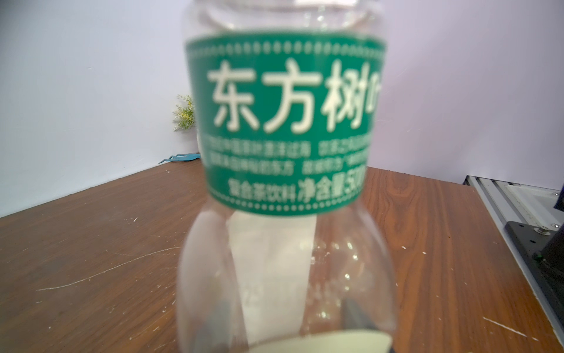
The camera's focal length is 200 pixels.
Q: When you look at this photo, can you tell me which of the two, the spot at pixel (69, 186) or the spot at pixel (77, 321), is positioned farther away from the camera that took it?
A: the spot at pixel (69, 186)
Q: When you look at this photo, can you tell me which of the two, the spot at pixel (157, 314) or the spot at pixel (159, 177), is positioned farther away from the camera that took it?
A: the spot at pixel (159, 177)
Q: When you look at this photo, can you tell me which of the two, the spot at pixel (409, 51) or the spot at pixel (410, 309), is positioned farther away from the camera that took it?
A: the spot at pixel (409, 51)
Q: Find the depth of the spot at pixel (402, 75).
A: about 456 millimetres
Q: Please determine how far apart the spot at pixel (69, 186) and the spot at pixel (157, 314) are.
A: about 416 millimetres
